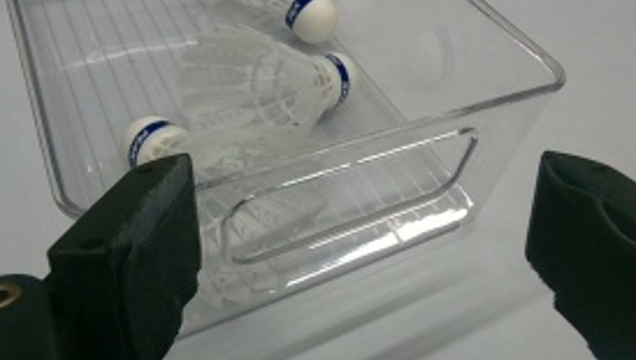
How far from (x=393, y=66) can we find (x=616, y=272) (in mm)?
205

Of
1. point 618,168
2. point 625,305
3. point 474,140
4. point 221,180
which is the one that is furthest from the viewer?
point 618,168

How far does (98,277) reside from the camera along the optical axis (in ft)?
0.240

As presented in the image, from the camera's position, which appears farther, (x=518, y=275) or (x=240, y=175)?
(x=518, y=275)

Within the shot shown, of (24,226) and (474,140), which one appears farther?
(24,226)

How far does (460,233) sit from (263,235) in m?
0.085

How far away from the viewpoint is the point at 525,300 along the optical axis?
0.647ft

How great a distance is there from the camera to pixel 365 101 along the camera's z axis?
0.265 meters

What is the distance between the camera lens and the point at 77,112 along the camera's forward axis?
23.6 cm

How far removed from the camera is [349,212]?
0.702 ft

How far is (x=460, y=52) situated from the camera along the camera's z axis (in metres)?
0.211

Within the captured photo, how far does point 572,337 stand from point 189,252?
159mm

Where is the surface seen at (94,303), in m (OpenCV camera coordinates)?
(-0.033, 0.018, 0.074)

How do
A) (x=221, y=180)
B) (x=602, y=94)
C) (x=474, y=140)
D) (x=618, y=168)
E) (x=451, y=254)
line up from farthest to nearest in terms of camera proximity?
(x=602, y=94) > (x=618, y=168) > (x=451, y=254) > (x=474, y=140) > (x=221, y=180)

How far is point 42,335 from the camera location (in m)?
0.065

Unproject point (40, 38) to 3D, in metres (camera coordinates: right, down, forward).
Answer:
(-0.145, -0.074, 0.271)

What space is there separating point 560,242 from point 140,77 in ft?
0.729

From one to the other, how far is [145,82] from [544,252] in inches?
8.45

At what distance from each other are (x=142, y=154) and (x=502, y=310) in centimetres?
15.0

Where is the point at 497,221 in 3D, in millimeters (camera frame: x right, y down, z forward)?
(80, 19, 223)

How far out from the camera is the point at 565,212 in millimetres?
93

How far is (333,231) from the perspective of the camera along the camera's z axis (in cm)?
20.6

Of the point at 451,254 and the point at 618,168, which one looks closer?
the point at 451,254
